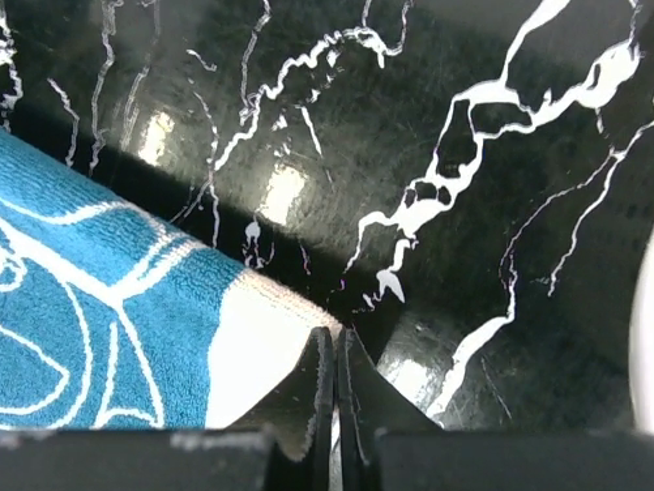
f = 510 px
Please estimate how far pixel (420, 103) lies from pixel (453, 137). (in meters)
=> 0.016 m.
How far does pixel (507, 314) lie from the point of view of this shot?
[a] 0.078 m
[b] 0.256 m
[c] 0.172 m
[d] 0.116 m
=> c
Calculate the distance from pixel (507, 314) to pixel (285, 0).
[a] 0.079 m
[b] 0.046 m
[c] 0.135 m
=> c
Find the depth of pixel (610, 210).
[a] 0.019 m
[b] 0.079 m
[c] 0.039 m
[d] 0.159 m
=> d
